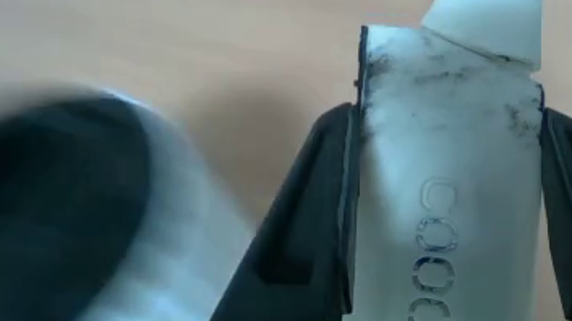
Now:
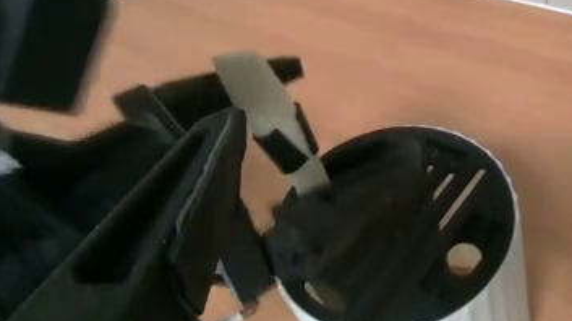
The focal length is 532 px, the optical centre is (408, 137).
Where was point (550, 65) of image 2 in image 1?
[335, 7]
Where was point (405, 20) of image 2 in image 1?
out of view
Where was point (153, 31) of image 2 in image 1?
out of view
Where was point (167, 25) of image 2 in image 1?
out of view
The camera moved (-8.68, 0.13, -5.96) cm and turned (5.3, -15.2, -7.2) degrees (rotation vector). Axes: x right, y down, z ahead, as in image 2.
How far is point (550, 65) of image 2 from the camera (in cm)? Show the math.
In image 1: (335, 7)
Lens distortion: small
Without the rotation = (335, 7) rotated by (-5.3, 15.2, 7.2) degrees = (490, 59)
Shift in x = 490 - 550 = -60 px
Pixels from centre = 490 - 408 = 82 px
Depth = (focal length · move right - pixels from centre · move ahead) / shift = (532 · (-8.68) - 82 · (-5.96)) / (-60) = (-4617.76 - (-488.72)) / (-60) = -4129.04 / (-60) = 68.8 cm
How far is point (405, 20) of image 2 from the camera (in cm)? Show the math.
In image 1: out of view, so can't triangulate
Depth ≈ 81.4 cm
